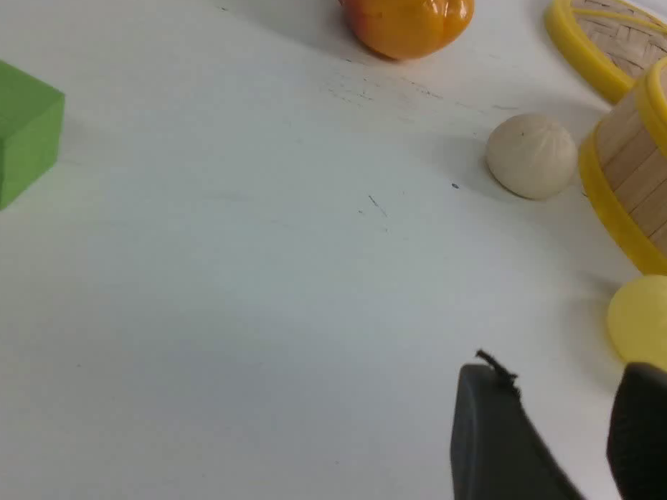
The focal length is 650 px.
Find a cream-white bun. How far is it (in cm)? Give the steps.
Location: (531, 156)
Opposite edges: (500, 124), (564, 188)
Apparent size = √((564 − 500)² + (188 − 124)²) = 91 px
Physical size ≈ 5.2 cm
Distance = focal length × physical size / apparent size = 650 × 5.2 / 91 = 37.1 cm
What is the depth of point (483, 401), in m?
0.100
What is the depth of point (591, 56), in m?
0.521
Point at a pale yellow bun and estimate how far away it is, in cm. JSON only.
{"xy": [664, 328], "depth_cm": 29.1}
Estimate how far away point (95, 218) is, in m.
0.246
